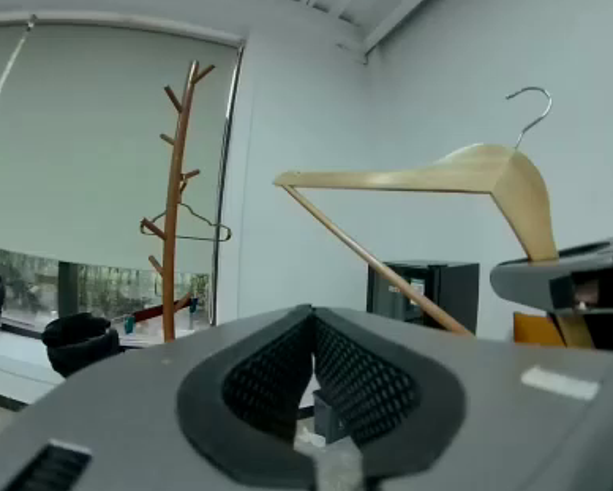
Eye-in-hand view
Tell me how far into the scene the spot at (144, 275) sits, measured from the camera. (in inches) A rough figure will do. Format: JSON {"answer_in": 53}
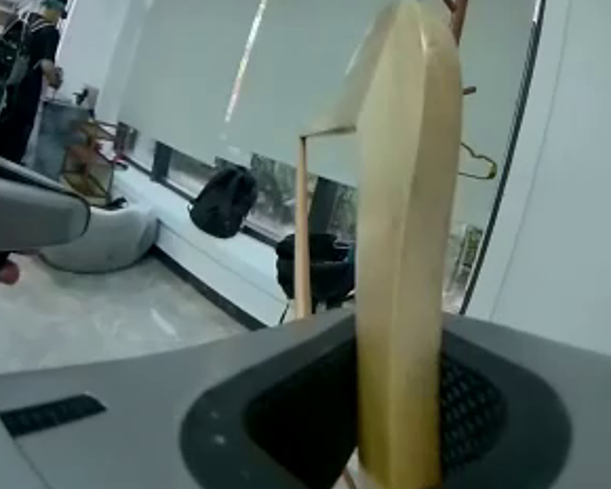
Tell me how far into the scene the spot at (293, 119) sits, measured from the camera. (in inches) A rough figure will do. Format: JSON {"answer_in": 68}
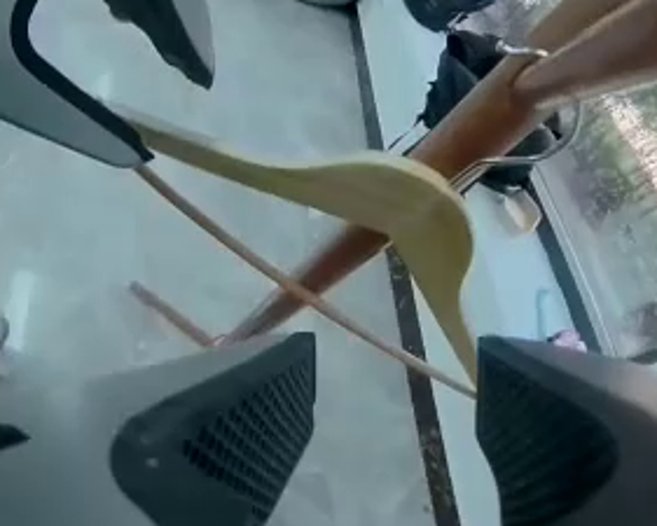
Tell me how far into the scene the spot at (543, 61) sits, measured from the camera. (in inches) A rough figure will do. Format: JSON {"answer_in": 4}
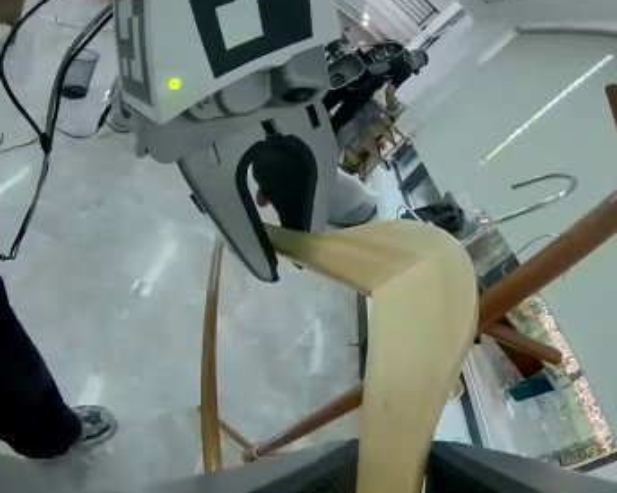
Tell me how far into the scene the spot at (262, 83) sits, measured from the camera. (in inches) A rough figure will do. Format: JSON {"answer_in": 5}
